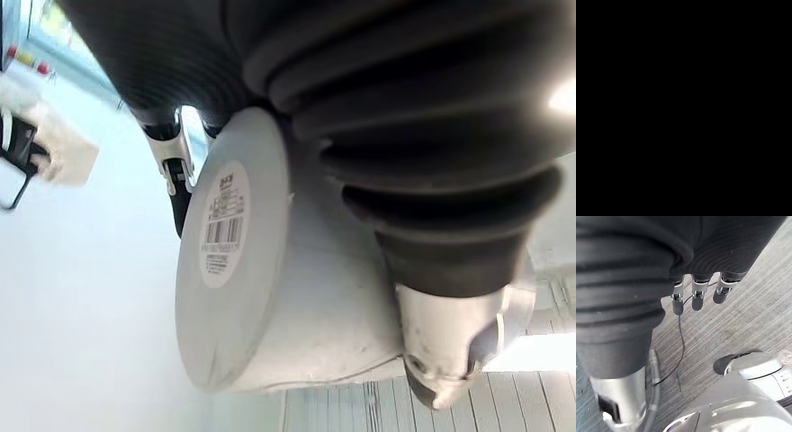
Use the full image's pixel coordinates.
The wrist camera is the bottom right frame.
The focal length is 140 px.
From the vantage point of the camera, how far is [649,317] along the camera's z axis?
59mm

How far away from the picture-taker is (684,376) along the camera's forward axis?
675mm

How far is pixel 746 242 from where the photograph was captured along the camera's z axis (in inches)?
3.03

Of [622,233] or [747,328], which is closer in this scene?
[622,233]

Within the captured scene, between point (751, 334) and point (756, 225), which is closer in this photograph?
point (756, 225)

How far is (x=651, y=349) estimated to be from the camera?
0.771 m

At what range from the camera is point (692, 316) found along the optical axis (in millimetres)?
717

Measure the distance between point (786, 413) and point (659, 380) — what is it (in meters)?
0.622

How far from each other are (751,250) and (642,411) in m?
0.128

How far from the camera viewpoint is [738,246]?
79 mm

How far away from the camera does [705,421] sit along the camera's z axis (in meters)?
0.159

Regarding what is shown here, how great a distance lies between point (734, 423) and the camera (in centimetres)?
14.6

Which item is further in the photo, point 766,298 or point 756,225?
point 766,298

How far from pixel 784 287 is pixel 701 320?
34.3cm

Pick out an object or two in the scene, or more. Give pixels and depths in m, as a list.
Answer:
- grey wood-grain floor (759, 315): 0.608 m

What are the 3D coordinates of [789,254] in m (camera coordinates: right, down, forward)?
(0.414, -0.278, 0.611)

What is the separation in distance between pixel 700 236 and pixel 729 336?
0.610m

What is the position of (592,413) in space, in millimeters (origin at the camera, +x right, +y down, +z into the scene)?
(-623, 615, 842)
